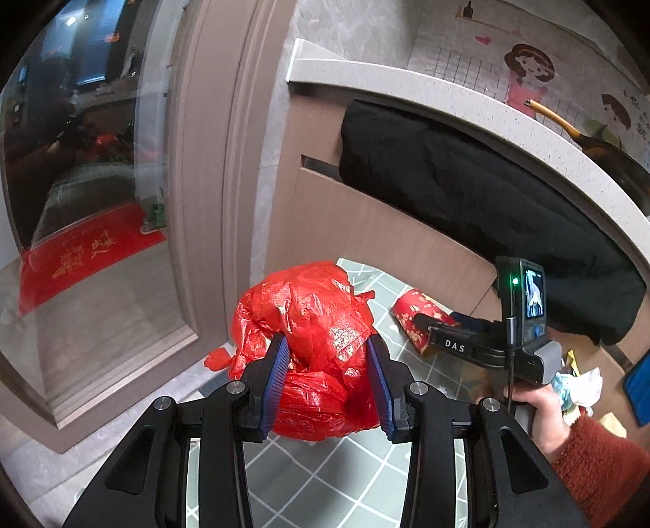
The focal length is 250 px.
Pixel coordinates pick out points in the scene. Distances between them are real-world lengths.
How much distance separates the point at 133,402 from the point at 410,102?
38.44 inches

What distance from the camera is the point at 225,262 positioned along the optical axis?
1.881ft

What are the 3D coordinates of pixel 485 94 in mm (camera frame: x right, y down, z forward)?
(562, -633, 571)

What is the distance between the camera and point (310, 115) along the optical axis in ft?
1.394

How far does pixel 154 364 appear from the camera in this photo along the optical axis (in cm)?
54.3

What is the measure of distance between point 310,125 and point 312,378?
47.3cm

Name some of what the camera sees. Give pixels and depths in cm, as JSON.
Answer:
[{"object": "red plastic bag", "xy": [313, 337], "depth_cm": 11.6}]

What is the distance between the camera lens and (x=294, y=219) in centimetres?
55.7

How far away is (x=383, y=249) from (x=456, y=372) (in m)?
0.256

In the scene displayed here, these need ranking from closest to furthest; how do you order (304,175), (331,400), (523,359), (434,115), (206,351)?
(331,400)
(523,359)
(434,115)
(304,175)
(206,351)

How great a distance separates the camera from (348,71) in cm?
32.2

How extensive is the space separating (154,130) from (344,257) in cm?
48.2

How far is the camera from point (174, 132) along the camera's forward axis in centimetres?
31.9

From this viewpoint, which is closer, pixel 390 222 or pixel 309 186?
pixel 390 222

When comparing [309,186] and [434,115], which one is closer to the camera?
[434,115]

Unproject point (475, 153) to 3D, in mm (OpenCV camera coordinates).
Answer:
(218, -176, 286)

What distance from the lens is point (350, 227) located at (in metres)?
0.480

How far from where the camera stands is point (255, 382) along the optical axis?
0.080m
